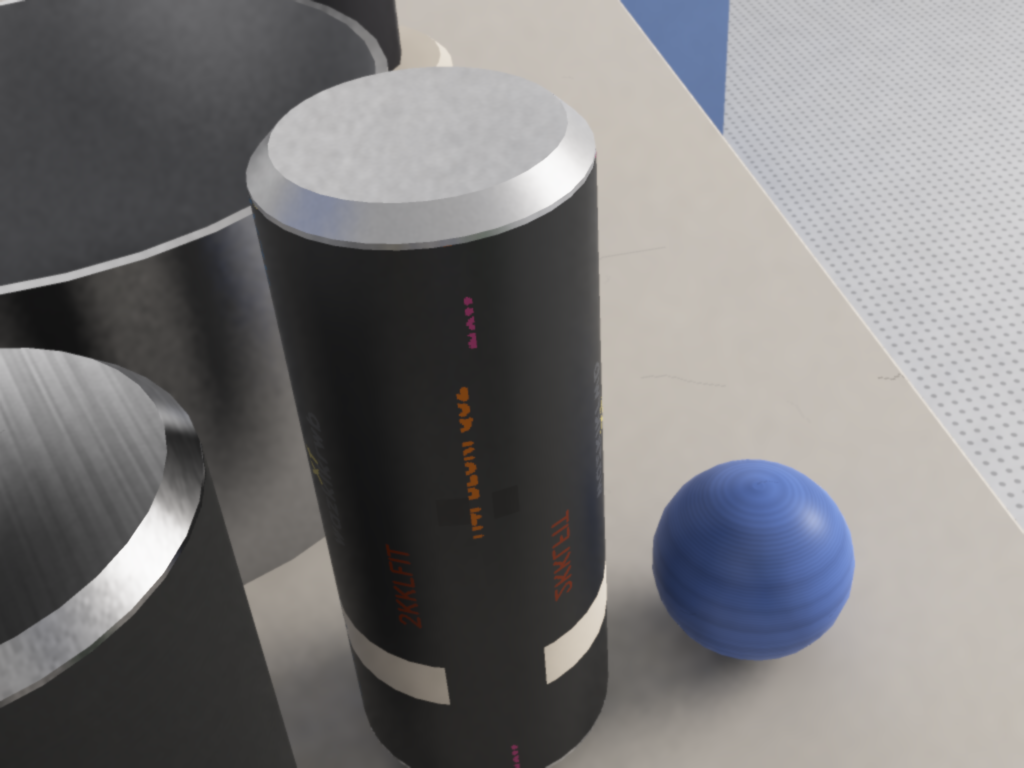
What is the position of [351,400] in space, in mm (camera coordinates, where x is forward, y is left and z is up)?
(182, 24, -2)

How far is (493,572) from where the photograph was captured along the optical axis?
7.94 inches

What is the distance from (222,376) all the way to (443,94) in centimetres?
9.5

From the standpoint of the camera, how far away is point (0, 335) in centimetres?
22.9

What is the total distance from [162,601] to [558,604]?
0.084 meters

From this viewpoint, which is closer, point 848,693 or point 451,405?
point 451,405

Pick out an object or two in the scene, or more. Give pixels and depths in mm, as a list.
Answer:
- ball (753, 560): 238 mm

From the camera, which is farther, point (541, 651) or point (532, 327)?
point (541, 651)

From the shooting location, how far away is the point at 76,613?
0.141 metres

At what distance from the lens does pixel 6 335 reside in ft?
0.752

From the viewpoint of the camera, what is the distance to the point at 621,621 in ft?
0.901

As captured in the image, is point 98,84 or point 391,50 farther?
point 391,50

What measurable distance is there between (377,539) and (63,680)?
6.8 cm

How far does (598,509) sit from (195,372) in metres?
0.092

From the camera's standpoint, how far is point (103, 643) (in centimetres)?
14.2

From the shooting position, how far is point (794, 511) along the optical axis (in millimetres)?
242

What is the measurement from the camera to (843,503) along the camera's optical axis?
300mm

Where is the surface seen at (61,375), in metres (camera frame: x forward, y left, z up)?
(0.176, 0.066, 0.001)
